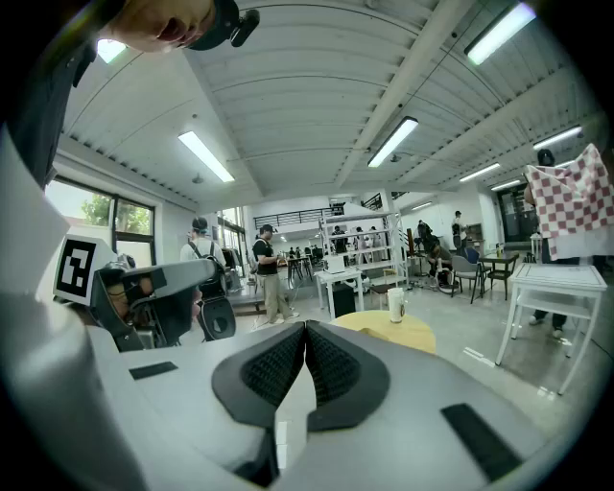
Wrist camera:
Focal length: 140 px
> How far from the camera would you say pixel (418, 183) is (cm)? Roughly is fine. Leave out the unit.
380
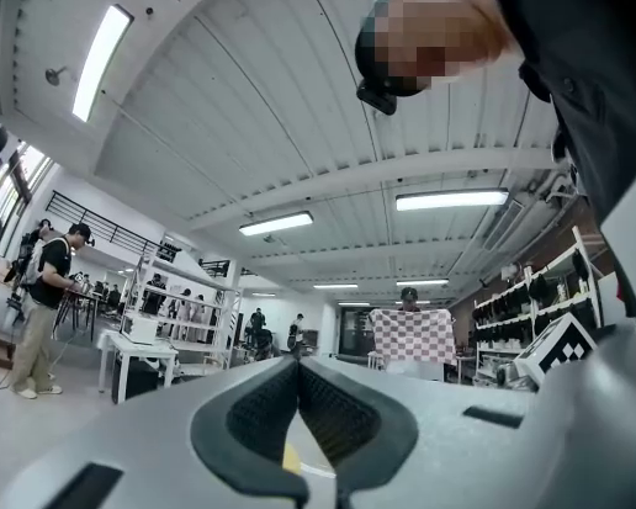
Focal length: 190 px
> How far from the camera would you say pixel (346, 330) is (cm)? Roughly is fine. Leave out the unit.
554
